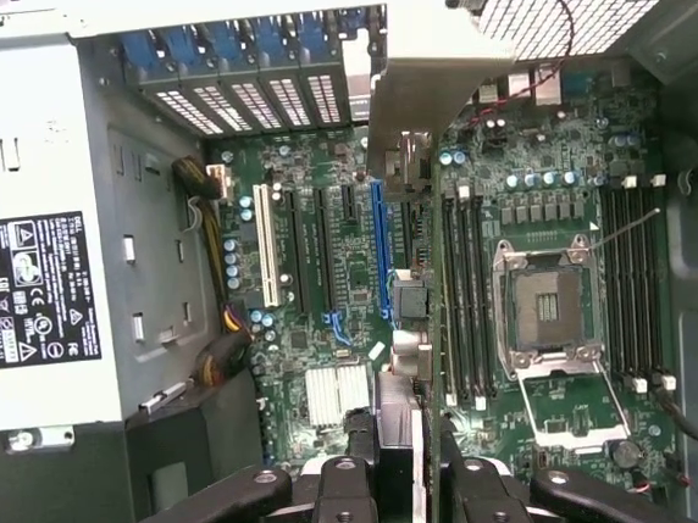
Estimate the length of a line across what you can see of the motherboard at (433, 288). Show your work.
Actual size ≈ 31.4 cm
Edges: (231, 299), (665, 276)
Size in the image = √((665 − 231)² + (299 − 276)²) = 435 px
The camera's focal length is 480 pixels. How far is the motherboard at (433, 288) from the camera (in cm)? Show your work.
Distance = focal length × actual size ÷ size in the image = 480 × 31.4 ÷ 435 = 34.6 cm
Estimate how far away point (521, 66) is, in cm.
31.0
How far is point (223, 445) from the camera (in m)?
0.263
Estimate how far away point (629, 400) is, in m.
0.352
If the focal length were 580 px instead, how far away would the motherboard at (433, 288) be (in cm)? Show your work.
Distance = focal length × actual size ÷ size in the image = 580 × 31.4 ÷ 435 = 41.9 cm
